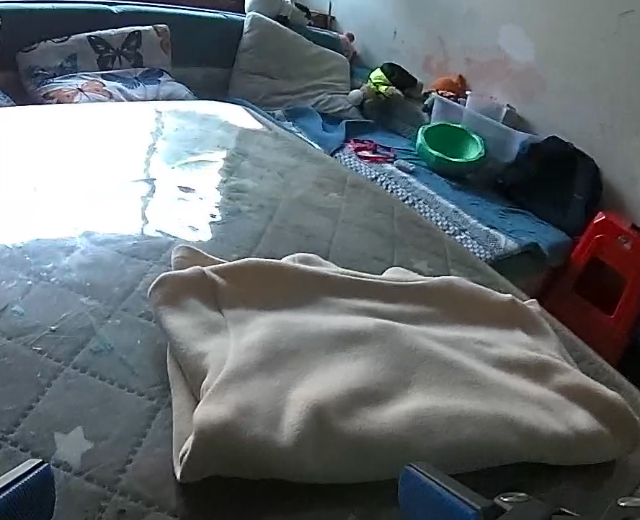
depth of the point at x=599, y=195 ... 1.91m
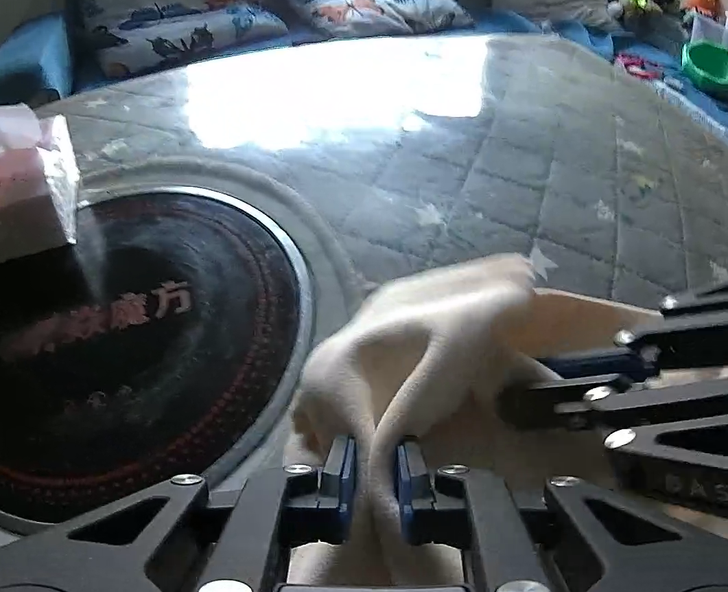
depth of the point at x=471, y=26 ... 1.65m
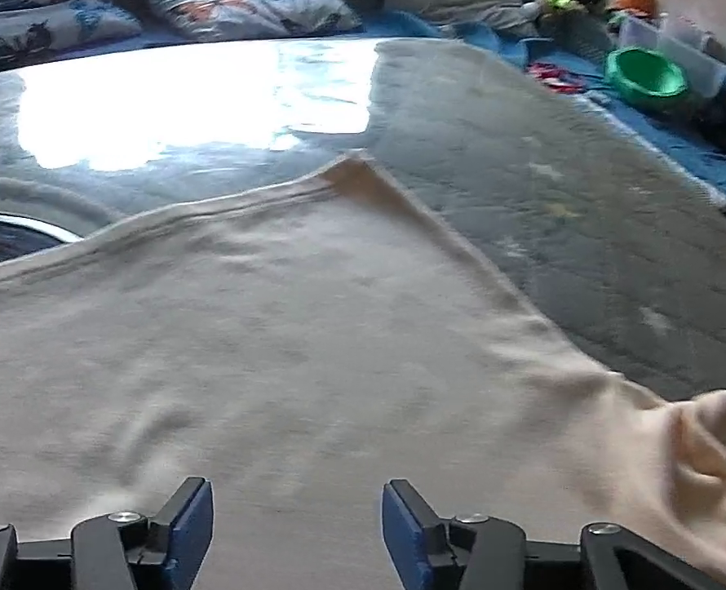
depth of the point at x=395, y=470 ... 0.21m
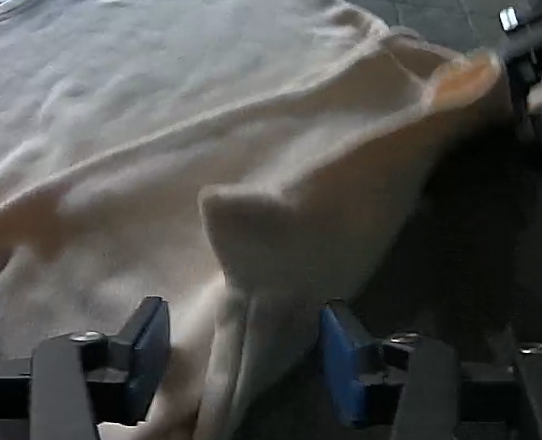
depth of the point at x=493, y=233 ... 0.24m
